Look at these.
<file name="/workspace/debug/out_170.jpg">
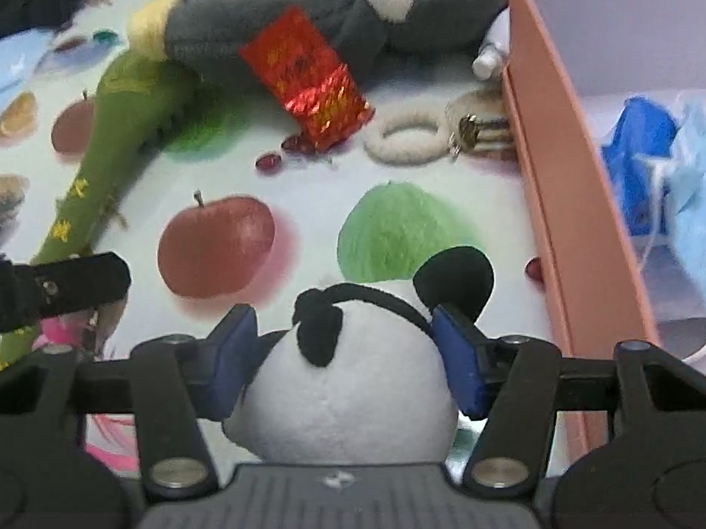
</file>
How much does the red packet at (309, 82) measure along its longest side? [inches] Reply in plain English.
4.0 inches or so.
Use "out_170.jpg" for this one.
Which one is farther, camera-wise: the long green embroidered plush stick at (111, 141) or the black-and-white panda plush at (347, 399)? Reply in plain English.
Probably the long green embroidered plush stick.
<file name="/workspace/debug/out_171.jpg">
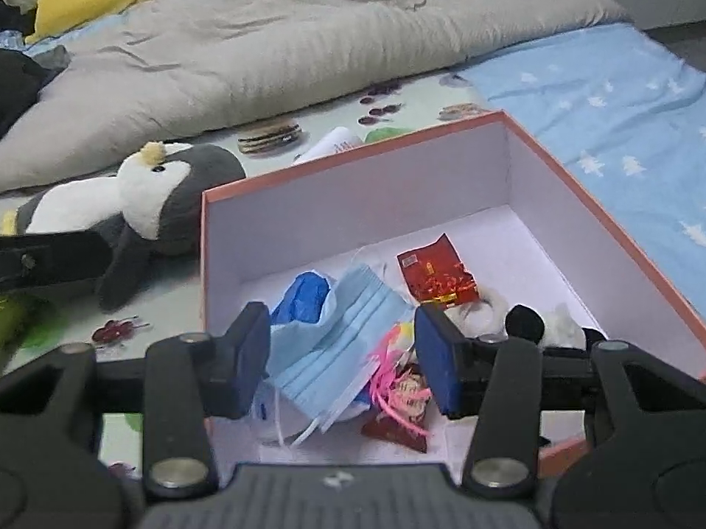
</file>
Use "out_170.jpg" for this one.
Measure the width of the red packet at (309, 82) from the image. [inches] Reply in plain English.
Around 2.2 inches, I'd say.
